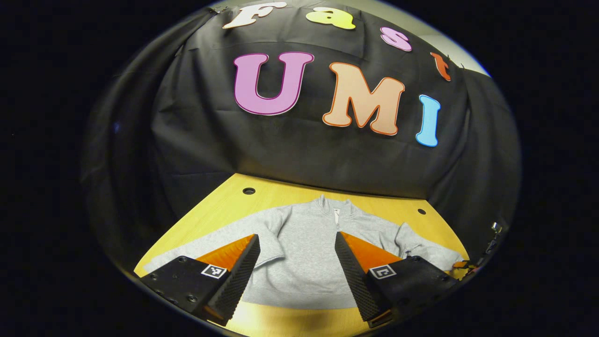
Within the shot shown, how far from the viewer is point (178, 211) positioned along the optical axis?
632 mm

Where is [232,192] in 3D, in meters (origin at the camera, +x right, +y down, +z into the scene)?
(-0.277, 0.095, 0.572)

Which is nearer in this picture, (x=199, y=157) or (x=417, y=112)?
(x=417, y=112)

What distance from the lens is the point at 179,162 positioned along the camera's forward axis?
1.859ft

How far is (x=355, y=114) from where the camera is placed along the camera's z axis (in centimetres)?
49.4

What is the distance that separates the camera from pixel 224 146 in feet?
2.07

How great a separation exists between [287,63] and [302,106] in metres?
0.21

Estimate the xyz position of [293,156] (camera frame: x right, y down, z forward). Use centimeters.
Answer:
(-2.5, -7.2, 61.4)

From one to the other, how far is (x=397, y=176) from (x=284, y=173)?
1.728 ft

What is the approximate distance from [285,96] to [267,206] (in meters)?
0.46

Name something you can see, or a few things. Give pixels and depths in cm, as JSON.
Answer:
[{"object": "counter", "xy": [220, 201], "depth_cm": 50.3}, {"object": "collar", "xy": [334, 205], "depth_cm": 55.0}, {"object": "grey garment", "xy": [303, 261], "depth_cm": 31.3}]

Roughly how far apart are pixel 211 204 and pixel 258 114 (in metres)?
0.43

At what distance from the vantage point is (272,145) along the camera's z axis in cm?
60.5

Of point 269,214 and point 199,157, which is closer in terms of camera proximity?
point 269,214

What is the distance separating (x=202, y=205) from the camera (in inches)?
18.08

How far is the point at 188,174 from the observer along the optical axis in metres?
0.61

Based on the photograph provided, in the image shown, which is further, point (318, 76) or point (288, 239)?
point (318, 76)

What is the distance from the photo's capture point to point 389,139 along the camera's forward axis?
1.725 ft
